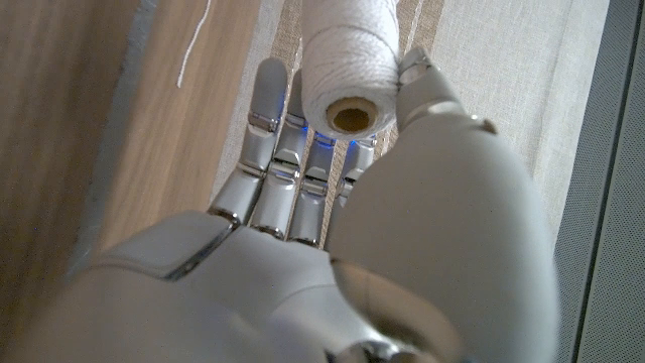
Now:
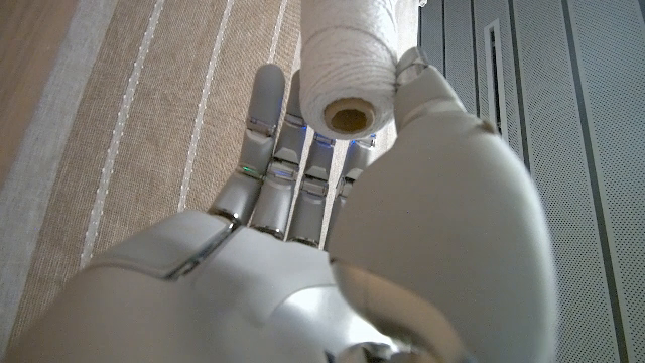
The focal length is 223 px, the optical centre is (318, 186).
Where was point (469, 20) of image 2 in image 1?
out of view
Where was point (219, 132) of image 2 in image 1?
hidden
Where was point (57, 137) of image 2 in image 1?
[245, 125]
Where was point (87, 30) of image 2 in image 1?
[262, 35]
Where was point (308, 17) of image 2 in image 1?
moved
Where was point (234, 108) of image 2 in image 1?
hidden
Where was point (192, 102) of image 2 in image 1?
hidden
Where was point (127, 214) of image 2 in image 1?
hidden
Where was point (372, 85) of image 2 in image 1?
moved
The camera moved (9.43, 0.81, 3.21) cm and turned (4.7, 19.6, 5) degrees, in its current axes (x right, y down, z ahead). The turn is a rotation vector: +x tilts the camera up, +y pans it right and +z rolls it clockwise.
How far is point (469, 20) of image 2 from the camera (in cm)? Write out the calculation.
In image 1: out of view, so can't triangulate
Depth ≈ 131.1 cm
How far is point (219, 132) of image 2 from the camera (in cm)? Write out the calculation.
In image 1: hidden, so can't triangulate
Depth ≈ 42.5 cm
